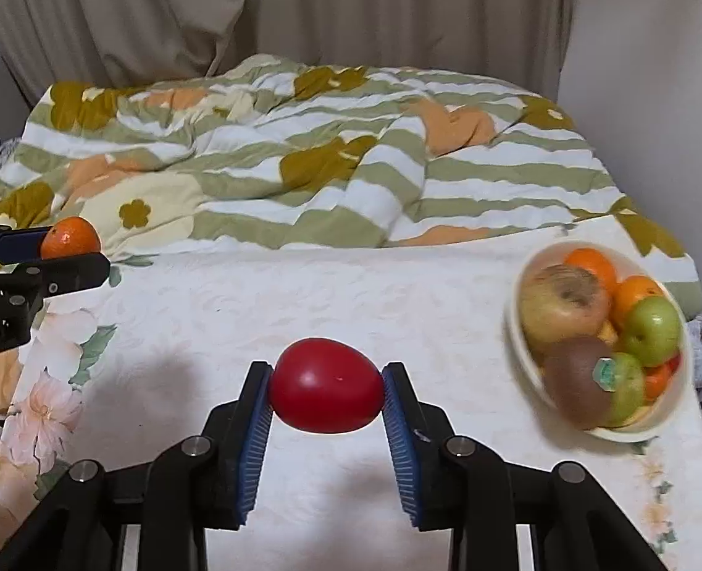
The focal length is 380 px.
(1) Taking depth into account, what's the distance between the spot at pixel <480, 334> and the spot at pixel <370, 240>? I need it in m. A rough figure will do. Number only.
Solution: 0.30
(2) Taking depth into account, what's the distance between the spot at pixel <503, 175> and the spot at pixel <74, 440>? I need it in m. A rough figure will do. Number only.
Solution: 0.84
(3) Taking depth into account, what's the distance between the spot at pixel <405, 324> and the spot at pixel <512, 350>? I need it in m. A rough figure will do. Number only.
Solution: 0.09
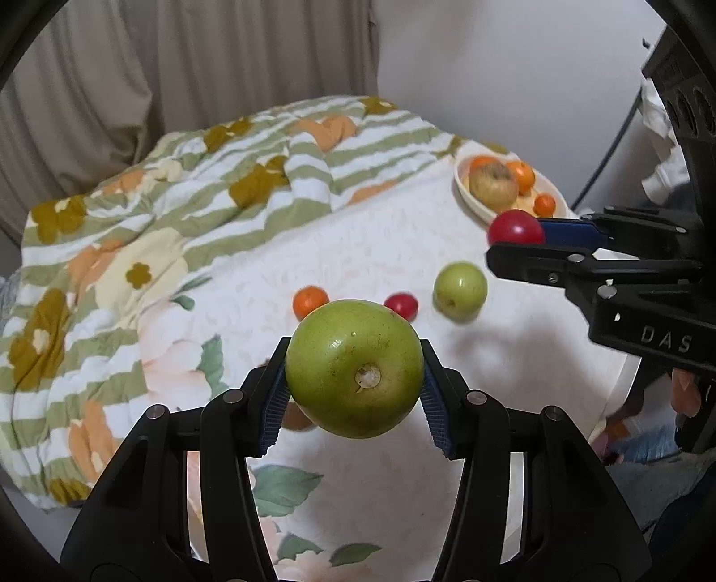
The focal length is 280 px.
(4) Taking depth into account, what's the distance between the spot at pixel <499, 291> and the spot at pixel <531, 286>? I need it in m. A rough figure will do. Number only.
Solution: 0.05
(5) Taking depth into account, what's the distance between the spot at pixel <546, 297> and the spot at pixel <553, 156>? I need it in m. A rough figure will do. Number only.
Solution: 0.74
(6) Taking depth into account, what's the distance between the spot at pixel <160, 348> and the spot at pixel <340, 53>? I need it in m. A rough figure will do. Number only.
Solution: 1.53
